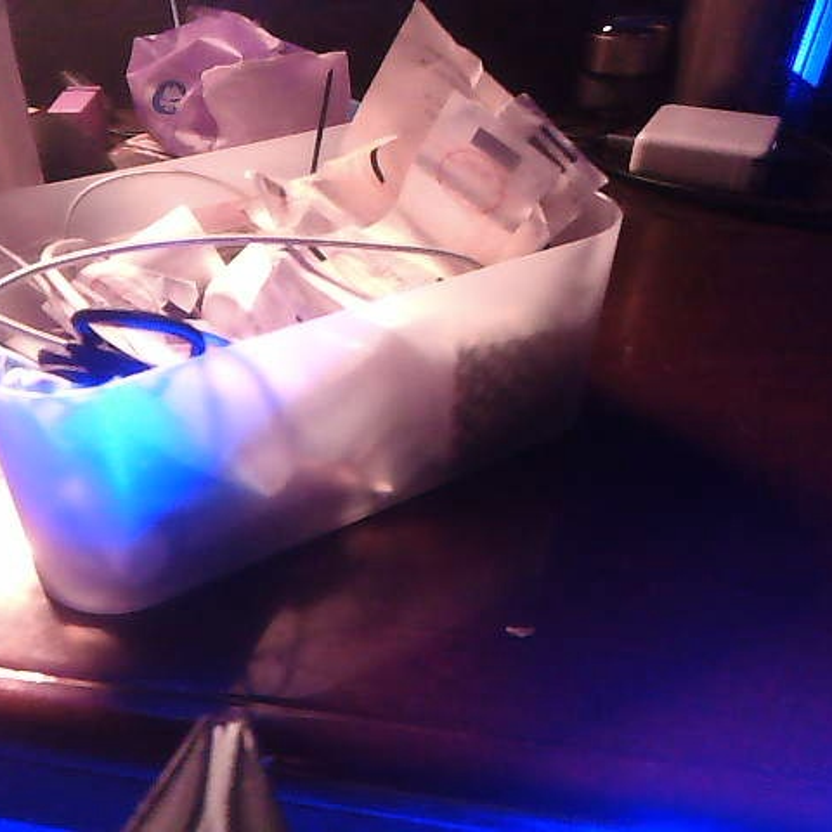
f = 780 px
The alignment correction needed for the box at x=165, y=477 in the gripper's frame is 30 millimeters to the left and 42 millimeters down.
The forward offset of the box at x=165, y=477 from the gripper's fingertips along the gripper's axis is 119 millimeters.
